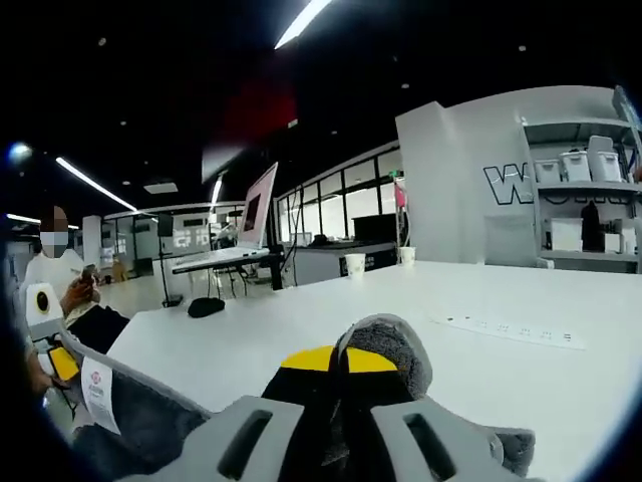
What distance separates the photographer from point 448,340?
10.00 inches

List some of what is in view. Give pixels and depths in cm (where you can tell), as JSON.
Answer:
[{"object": "person", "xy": [60, 281]}, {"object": "white label", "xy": [97, 387]}, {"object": "towel", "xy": [387, 346], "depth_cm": 12.5}, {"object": "white power strip", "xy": [503, 329], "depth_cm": 23.6}]

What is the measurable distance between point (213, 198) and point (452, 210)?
219.91 inches

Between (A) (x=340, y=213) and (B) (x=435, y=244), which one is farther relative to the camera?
(A) (x=340, y=213)

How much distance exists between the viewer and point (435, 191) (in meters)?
2.29

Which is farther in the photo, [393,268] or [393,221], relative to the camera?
[393,221]

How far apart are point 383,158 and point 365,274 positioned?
3.50 m

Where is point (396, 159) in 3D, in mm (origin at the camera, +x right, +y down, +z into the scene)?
(1159, -1641, 3415)

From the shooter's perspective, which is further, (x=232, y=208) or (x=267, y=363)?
(x=232, y=208)

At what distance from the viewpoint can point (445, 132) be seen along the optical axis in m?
2.02

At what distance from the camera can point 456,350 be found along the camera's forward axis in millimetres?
224

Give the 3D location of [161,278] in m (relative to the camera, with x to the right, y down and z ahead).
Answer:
(-3.033, 0.491, 2.833)

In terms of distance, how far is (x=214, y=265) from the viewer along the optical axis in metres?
0.46

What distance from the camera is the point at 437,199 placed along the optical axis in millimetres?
2280

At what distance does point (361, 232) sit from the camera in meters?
3.64

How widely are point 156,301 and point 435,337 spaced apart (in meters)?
4.11

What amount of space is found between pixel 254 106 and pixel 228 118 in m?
0.19

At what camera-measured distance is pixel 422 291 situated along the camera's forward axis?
514 mm
